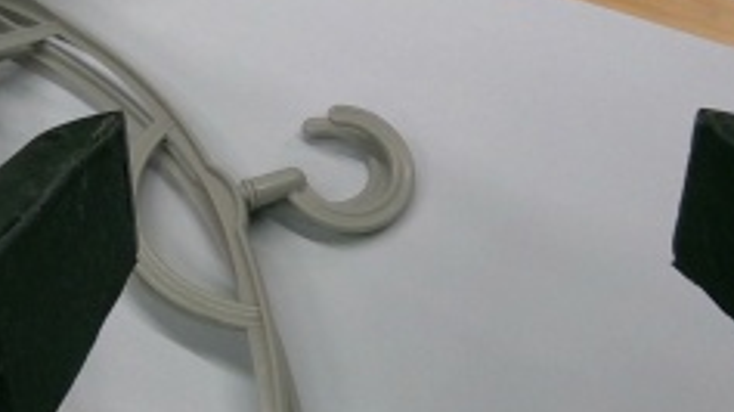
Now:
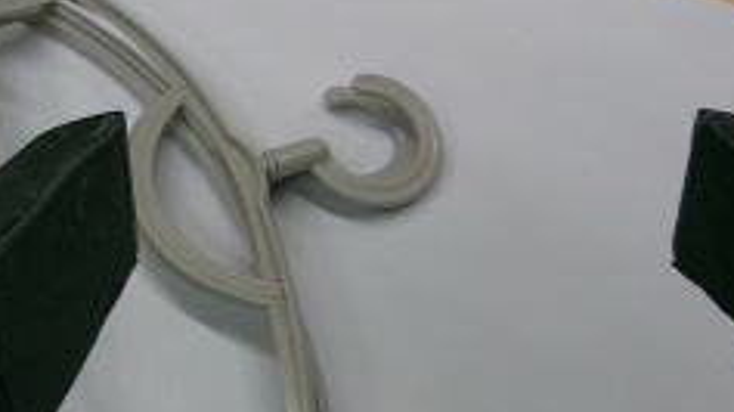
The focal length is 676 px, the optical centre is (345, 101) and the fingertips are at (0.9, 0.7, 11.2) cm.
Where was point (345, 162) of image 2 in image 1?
[321, 190]
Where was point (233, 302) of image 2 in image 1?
[212, 324]
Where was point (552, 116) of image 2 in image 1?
[523, 143]
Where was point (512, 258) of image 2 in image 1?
[484, 279]
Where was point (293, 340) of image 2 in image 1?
[269, 359]
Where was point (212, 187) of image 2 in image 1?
[193, 215]
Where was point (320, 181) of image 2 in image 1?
[297, 208]
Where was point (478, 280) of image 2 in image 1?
[450, 300]
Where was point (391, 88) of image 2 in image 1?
[366, 119]
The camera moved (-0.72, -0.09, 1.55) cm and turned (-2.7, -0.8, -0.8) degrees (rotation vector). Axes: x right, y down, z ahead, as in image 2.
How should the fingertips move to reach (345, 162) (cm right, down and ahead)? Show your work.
Same point in image 1: (321, 190)
Lens distortion: small
Corrected for the turn = (321, 190) rotated by (2.7, 0.8, 0.8) degrees = (330, 157)
Shift in x = 330 - 345 = -15 px
Pixels from centre = 330 - 345 = -15 px
Depth = (focal length * move right - pixels from centre * move ahead) / shift = (676 * (-0.72) - (-15) * 1.55) / (-15) = (-486.72 - (-23.25)) / (-15) = -463.47 / (-15) = 30.9 cm
Right of the camera = (x - centre x) * depth / focal length = (345 - 345) * 30.9 / 676 = 0.0 cm
Down from the camera = (y - centre y) * depth / focal length = (162 - 101) * 30.9 / 676 = 2.8 cm
Offset = (right, down, depth) - fingertips = (0.0, 2.8, 30.9) - (0.9, 0.7, 11.2) = (-0.9, 2.1, 19.7) cm
If I closed now, would that point be between the fingertips? no
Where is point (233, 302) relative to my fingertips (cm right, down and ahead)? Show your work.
Same point in image 1: (212, 324)
Lens distortion: small
Corrected for the turn = (212, 324) rotated by (2.7, 0.8, 0.8) degrees = (221, 287)
Shift in y = 287 - 302 = -15 px
Pixels from centre = 287 - 101 = 186 px
Depth = (focal length * move down - pixels from centre * move ahead) / shift = (676 * (-0.09) - 186 * 1.55) / (-15) = (-60.84 - 288.3) / (-15) = -349.14 / (-15) = 23.3 cm
Right of the camera = (x - centre x) * depth / focal length = (233 - 345) * 23.3 / 676 = -3.9 cm
Down from the camera = (y - centre y) * depth / focal length = (302 - 101) * 23.3 / 676 = 6.9 cm
Offset = (right, down, depth) - fingertips = (-3.9, 6.9, 23.3) - (0.9, 0.7, 11.2) = (-4.8, 6.2, 12.1) cm
If I closed now, would that point be between the fingertips? no
